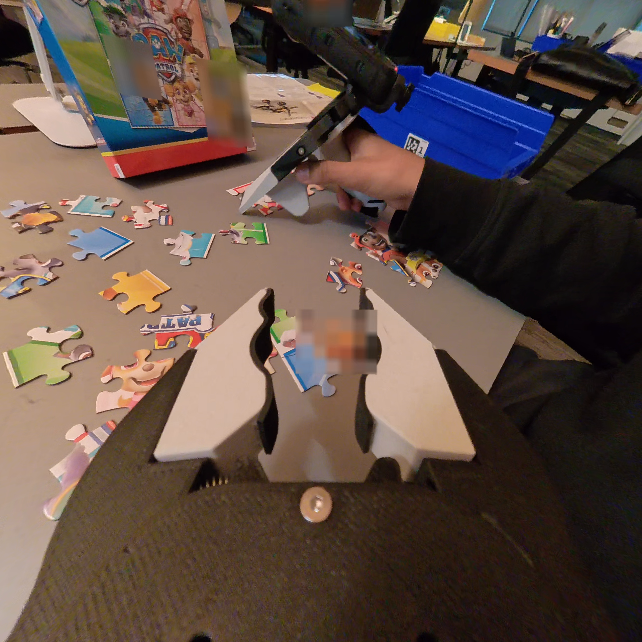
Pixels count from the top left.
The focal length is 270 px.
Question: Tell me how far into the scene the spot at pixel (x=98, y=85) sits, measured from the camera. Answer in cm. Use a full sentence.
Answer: The depth at the spot at pixel (x=98, y=85) is 25.1 centimetres.

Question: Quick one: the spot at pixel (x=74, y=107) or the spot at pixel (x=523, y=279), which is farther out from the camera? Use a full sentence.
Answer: Measured from the camera, the farther of the spot at pixel (x=523, y=279) and the spot at pixel (x=74, y=107) is the spot at pixel (x=74, y=107).

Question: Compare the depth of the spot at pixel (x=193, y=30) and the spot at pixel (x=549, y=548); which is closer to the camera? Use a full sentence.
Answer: When the spot at pixel (x=193, y=30) and the spot at pixel (x=549, y=548) are compared by distance to the camera, the closer is the spot at pixel (x=549, y=548).

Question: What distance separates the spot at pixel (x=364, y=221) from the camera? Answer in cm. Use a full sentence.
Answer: The spot at pixel (x=364, y=221) has a depth from the camera of 34.6 centimetres.

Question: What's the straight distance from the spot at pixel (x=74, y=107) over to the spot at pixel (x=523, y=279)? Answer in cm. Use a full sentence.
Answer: Between the spot at pixel (x=74, y=107) and the spot at pixel (x=523, y=279), the distance is 61.5 centimetres.

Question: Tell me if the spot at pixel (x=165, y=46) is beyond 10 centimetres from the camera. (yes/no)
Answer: yes

